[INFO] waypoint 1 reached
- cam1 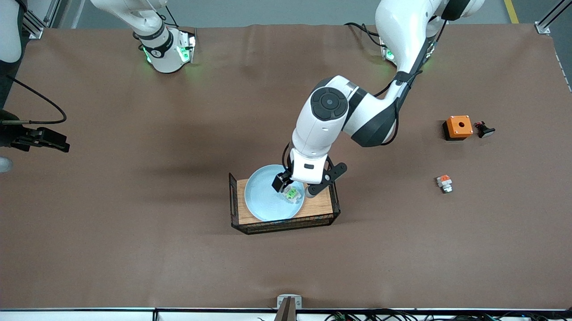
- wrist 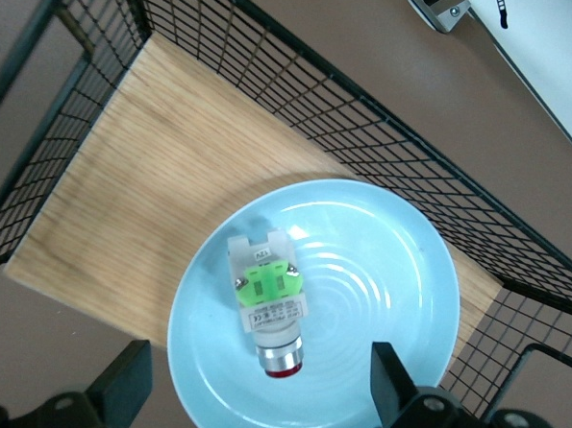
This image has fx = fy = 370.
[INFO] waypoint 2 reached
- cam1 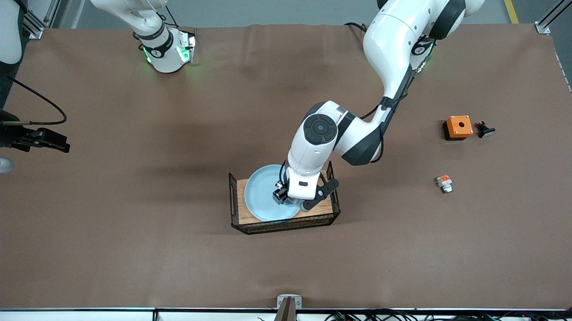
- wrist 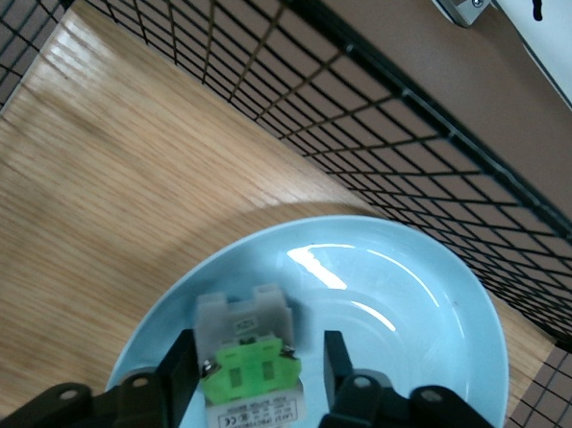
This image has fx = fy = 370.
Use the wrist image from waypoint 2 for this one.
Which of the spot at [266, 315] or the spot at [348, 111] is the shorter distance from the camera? the spot at [348, 111]
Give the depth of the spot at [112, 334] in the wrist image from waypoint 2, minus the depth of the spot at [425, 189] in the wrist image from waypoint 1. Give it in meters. -0.035 m
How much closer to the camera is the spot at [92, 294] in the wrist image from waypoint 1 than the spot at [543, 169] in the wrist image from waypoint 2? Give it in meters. 0.186 m
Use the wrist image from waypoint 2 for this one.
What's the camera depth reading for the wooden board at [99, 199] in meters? ~0.145 m
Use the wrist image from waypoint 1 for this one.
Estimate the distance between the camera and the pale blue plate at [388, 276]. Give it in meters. ~0.250 m
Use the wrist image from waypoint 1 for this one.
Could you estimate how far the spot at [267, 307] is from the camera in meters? ~0.200 m
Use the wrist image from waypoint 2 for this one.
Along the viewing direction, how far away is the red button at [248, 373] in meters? ~0.131 m
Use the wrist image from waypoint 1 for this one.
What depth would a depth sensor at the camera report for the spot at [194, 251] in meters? ~0.218 m
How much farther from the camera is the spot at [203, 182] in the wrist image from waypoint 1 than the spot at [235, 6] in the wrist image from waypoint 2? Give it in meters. 0.137 m
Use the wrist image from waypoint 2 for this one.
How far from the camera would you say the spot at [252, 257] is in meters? ~0.150 m
